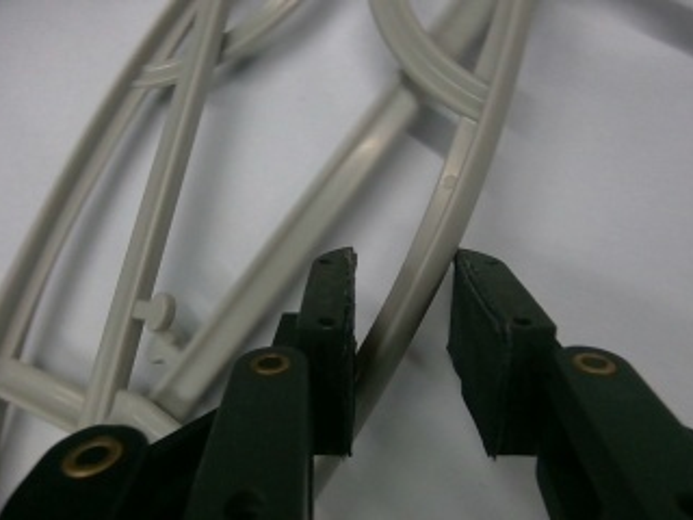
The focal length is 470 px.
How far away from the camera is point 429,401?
4.27 inches

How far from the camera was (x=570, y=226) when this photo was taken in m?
0.110

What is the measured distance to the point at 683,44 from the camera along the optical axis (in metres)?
0.113

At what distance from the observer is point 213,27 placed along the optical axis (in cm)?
14.9

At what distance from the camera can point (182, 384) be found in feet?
0.349

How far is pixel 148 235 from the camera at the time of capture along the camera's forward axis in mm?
124

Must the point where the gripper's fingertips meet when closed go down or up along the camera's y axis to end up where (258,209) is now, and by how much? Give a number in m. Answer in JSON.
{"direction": "up", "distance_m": 0.021}

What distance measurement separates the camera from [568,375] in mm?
63

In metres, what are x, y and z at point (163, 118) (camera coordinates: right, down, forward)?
(-0.062, -0.048, 0.162)

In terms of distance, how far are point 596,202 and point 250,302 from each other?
0.084m

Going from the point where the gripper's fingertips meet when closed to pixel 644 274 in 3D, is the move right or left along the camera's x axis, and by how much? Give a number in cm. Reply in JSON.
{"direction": "right", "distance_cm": 5.3}

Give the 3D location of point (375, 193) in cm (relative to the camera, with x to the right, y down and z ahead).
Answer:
(0.8, -1.8, 12.8)

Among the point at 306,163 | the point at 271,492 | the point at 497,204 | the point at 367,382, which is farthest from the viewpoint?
the point at 306,163

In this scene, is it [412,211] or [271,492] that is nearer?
[271,492]

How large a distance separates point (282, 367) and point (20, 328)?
10.8 cm

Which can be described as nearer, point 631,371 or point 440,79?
point 631,371

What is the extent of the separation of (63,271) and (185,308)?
5.4 centimetres

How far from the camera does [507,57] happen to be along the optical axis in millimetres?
97

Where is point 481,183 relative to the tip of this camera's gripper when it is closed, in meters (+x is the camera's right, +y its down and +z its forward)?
(0.013, -0.022, -0.021)

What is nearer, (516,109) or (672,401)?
(672,401)

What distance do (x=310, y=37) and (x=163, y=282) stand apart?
0.090 meters

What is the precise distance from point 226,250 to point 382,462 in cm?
7.3

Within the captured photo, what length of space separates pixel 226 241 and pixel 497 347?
0.303 feet

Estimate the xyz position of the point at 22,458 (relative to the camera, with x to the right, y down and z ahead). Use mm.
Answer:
(-86, 53, 128)

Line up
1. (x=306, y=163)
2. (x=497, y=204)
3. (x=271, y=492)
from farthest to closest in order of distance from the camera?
(x=306, y=163), (x=497, y=204), (x=271, y=492)

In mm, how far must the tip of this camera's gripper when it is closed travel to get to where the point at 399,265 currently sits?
6

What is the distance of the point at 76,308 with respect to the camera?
0.150m
